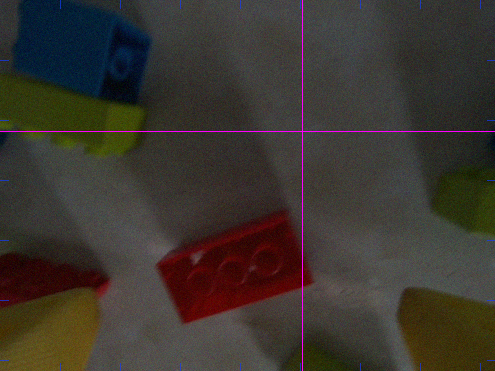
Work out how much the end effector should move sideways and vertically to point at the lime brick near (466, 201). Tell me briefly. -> Translate 8.3 cm to the right and 1.8 cm up.
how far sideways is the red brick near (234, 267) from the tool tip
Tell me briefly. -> That's 0.6 cm to the left.
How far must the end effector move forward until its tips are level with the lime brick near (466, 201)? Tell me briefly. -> Close to 3.2 cm.
